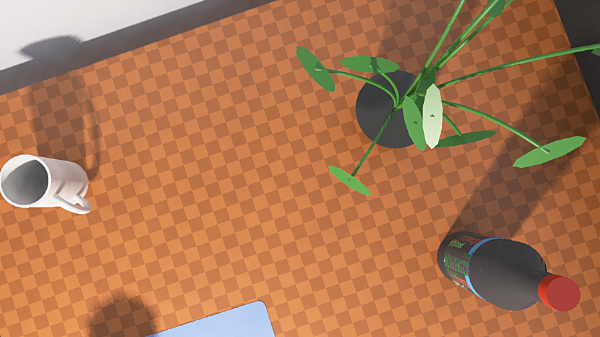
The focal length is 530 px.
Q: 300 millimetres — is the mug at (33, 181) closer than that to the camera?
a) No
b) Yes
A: a
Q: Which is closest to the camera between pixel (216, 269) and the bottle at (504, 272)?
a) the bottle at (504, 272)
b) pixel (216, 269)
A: a
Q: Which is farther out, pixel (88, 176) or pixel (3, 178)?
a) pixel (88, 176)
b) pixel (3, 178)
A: a
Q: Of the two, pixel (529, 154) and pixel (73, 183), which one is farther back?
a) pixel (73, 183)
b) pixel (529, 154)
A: a
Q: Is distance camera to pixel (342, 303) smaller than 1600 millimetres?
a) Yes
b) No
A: a
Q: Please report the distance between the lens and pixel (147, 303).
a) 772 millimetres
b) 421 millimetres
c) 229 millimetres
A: a
